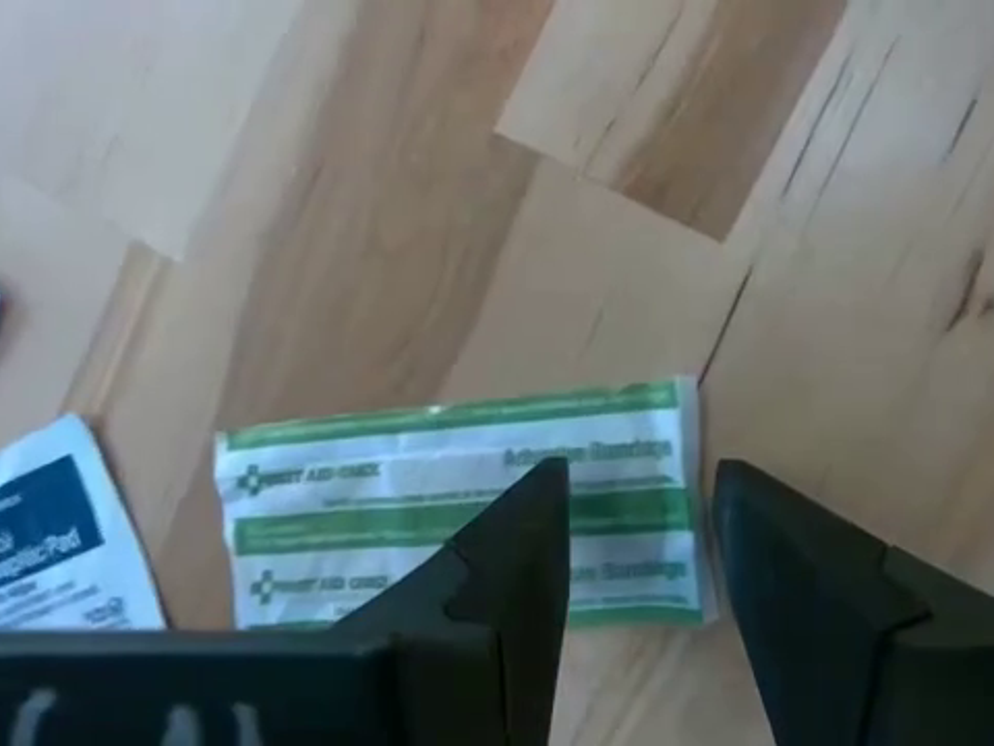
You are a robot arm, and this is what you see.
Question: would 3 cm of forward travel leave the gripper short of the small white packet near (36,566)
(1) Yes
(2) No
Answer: 2

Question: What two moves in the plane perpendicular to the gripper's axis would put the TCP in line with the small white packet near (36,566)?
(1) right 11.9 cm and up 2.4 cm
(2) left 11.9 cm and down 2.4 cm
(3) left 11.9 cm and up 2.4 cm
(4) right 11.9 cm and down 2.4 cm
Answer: 2

